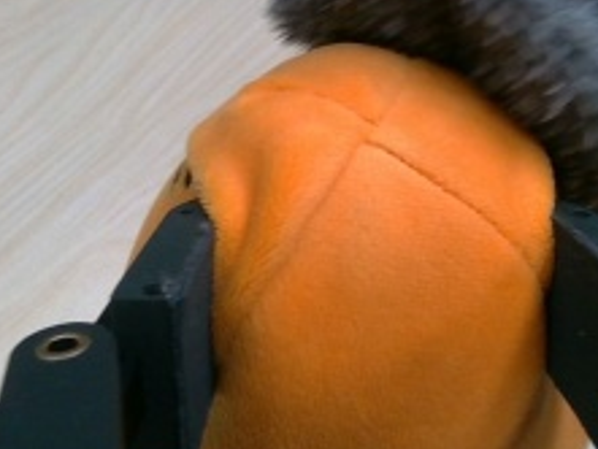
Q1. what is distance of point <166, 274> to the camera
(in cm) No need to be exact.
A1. Approximately 7 centimetres

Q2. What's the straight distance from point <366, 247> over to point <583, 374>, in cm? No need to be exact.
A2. Approximately 4 centimetres

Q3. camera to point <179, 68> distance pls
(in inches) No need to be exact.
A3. Approximately 13 inches

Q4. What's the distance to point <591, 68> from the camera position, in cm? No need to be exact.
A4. Approximately 10 centimetres

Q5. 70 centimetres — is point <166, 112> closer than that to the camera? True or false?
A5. True

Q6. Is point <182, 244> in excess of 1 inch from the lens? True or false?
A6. True

